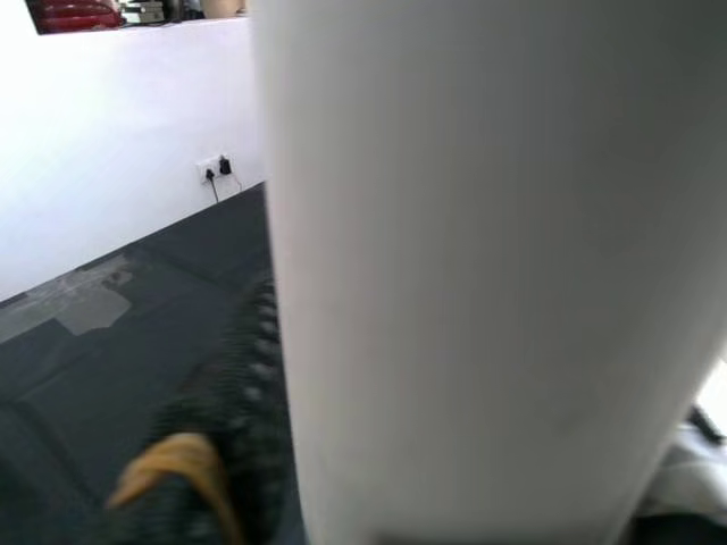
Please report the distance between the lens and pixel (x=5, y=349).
40.6 centimeters or so.
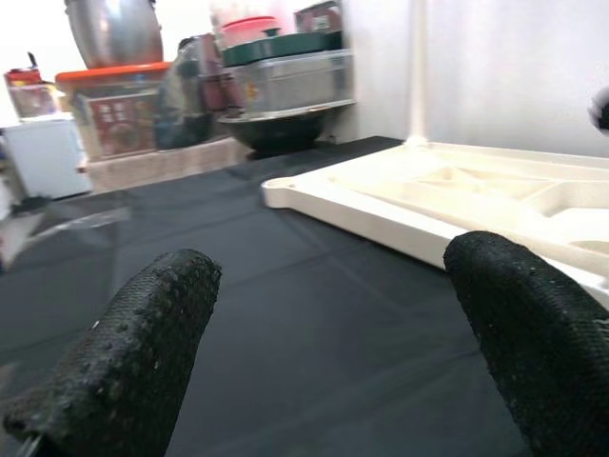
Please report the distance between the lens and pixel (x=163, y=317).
7.1 centimeters or so.
